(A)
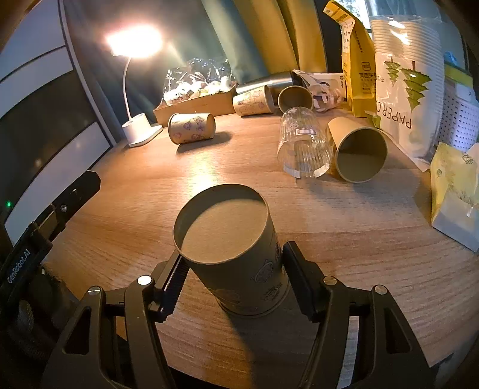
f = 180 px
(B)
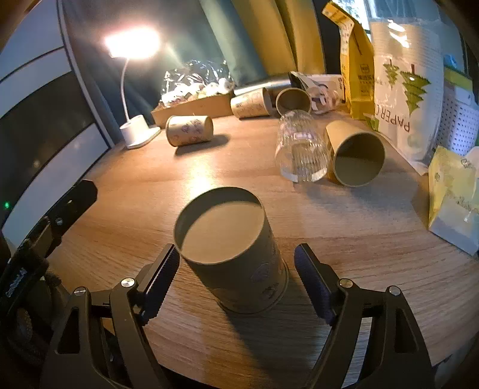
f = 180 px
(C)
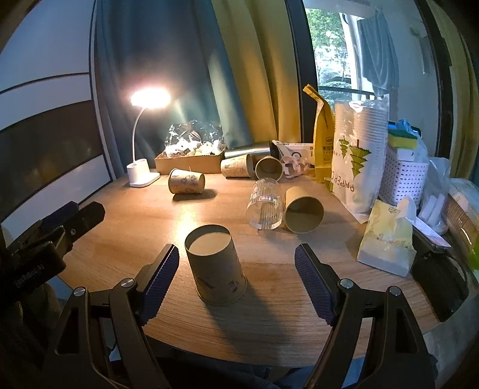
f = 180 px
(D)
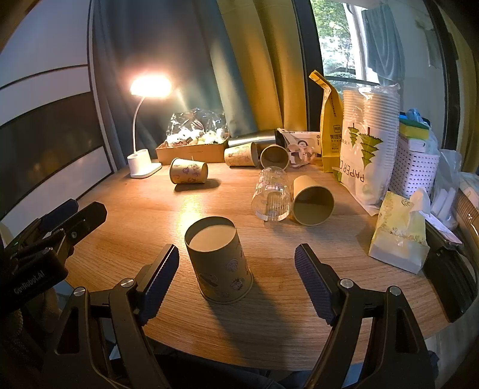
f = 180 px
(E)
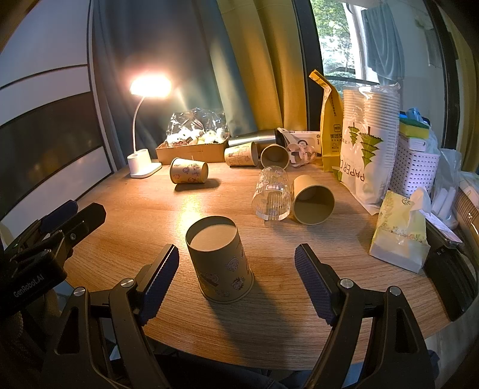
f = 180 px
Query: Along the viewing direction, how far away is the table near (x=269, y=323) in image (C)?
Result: 17.3 cm
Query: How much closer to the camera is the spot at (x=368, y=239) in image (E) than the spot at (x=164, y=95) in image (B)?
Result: 22.5 cm
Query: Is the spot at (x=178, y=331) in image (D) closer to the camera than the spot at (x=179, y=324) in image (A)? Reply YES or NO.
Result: NO
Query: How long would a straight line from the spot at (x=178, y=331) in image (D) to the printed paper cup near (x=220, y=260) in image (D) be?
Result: 10.6 cm
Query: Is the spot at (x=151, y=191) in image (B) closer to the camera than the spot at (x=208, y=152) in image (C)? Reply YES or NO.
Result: YES
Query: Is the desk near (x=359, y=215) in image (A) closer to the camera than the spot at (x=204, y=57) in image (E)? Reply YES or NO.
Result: YES
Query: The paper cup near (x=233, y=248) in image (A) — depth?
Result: 7.9 cm
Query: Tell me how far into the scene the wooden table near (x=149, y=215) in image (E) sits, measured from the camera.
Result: 36.4 cm
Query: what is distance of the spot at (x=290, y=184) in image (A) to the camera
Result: 21.7 cm
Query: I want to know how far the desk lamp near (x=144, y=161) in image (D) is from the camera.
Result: 57.8 cm
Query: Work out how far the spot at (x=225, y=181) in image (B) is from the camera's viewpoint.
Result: 26.0 cm
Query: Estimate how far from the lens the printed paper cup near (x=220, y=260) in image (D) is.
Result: 16.2 cm
